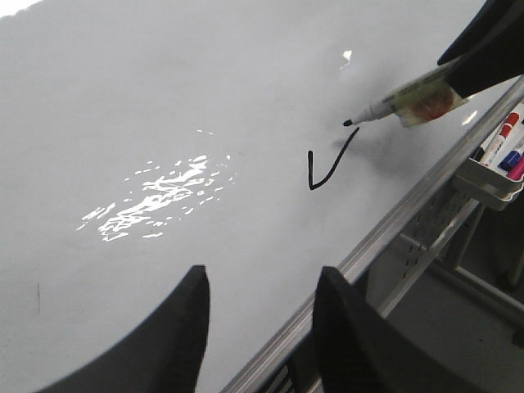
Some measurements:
How far off are the gripper fingertips from the whiteboard at 162,122?
18cm
